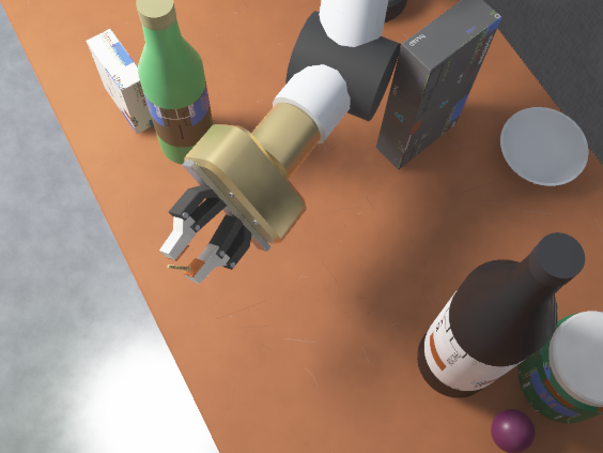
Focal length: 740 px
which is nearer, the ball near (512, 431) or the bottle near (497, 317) The bottle
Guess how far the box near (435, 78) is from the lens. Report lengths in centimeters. About 65.7 cm
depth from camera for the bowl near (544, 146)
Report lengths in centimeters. About 82.0 cm
